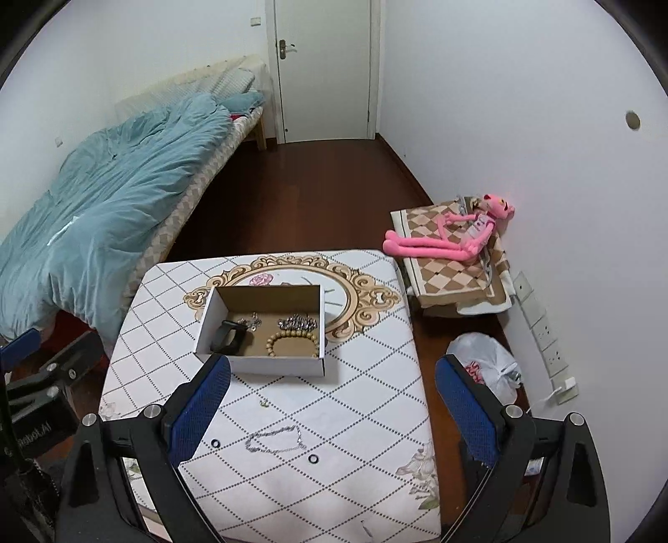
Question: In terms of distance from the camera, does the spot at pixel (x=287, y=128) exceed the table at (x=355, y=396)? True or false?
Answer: True

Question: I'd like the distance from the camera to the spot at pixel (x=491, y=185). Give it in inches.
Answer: Its depth is about 30.4 inches.

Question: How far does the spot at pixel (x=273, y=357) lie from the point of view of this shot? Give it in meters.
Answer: I'd estimate 0.308 meters.

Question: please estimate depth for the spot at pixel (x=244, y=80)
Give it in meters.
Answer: That's 1.494 meters.

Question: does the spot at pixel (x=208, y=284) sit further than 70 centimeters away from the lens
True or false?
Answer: False

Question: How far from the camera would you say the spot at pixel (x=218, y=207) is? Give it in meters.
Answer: Roughly 1.465 meters.

